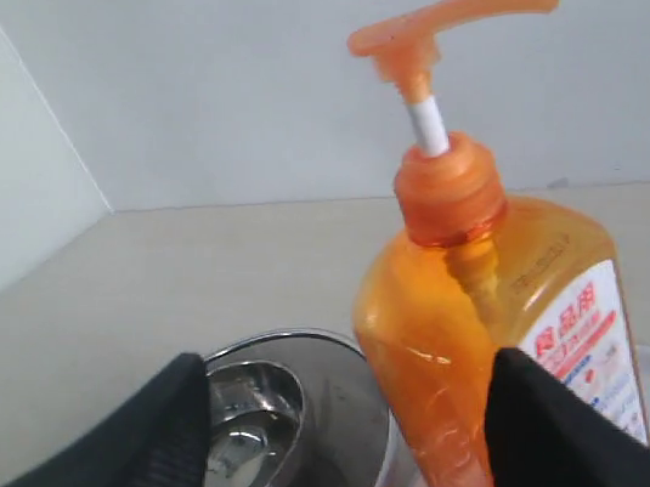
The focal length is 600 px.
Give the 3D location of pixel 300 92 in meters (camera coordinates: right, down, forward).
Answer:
(-0.031, -0.190, 0.755)

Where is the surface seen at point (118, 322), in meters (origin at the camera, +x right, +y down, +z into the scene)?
(-0.261, 0.100, 0.775)

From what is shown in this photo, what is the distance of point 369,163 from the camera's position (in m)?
0.763

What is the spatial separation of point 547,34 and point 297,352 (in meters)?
0.375

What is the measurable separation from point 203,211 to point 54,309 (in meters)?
0.265

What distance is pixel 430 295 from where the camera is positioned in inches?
7.97

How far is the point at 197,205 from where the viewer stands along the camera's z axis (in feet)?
3.351

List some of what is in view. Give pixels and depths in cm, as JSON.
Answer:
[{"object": "white label", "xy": [581, 344], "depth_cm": 21.1}]

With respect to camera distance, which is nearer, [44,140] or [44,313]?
[44,313]

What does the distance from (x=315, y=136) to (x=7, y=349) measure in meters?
0.503

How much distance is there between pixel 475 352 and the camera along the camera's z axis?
0.631 ft

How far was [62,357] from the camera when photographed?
74.8 cm

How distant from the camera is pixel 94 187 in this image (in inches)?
45.25

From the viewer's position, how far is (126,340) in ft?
2.370

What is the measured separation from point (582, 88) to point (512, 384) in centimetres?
54.1

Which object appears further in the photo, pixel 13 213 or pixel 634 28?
pixel 13 213

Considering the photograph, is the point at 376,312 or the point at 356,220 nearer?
the point at 376,312

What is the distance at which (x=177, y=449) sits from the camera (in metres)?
0.103
